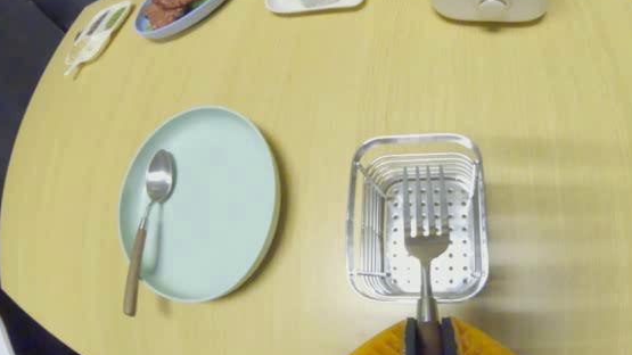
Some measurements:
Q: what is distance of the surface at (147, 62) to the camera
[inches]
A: 19.3
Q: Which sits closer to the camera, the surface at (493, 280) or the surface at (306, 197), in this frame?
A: surface at (493, 280)
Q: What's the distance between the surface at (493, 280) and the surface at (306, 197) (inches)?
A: 6.8
